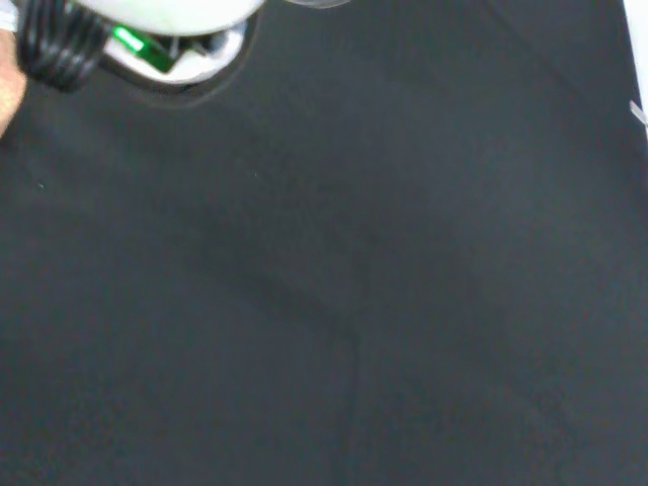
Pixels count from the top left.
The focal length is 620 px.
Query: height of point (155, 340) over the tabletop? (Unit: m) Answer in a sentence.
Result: Its height is 0.000 m.
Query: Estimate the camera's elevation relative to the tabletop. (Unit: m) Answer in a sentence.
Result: It's 0.281 m up.
